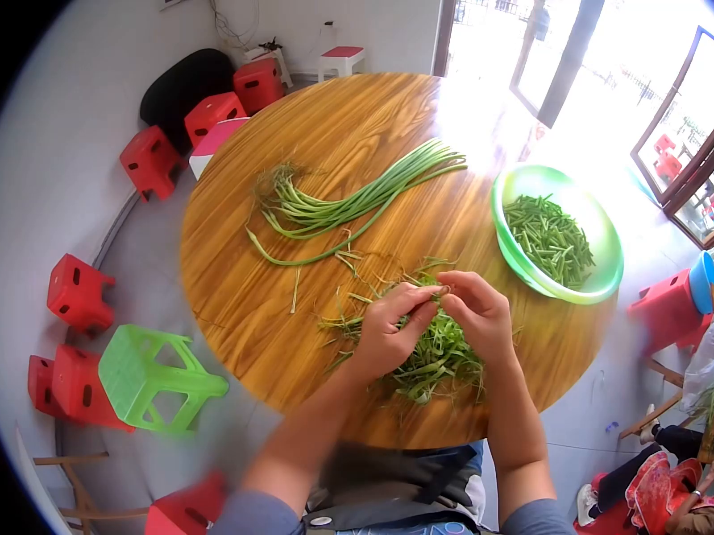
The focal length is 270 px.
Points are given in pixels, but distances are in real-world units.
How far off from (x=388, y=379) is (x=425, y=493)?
0.754ft

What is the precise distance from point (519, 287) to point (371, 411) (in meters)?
0.322

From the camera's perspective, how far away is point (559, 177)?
16.96 inches

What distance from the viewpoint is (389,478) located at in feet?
1.314

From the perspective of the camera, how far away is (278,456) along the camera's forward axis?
26.8cm

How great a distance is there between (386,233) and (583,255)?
0.397m

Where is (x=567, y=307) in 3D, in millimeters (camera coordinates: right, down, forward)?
(384, 72, 389)

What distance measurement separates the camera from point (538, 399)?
329 millimetres

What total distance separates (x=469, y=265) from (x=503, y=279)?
0.218ft

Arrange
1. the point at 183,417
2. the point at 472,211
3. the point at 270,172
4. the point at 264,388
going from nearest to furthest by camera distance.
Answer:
the point at 264,388, the point at 472,211, the point at 270,172, the point at 183,417

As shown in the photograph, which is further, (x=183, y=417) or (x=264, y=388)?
(x=183, y=417)

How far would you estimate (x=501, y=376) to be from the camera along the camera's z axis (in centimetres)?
26.6

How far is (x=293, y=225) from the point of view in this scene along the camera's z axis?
0.501m

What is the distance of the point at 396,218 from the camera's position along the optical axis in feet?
1.603

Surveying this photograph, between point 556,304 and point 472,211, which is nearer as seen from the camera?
point 556,304

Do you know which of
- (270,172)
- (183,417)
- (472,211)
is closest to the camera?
(472,211)

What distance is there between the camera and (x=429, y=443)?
321 millimetres

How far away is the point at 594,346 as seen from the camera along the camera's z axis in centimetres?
35.5

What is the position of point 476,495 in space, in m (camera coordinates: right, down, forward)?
(0.223, 0.458, 0.363)

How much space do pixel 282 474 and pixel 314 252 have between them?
34.7cm

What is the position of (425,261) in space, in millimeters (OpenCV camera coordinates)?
(113, -10, 448)

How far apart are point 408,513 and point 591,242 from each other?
578 mm

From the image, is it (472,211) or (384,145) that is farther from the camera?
(384,145)
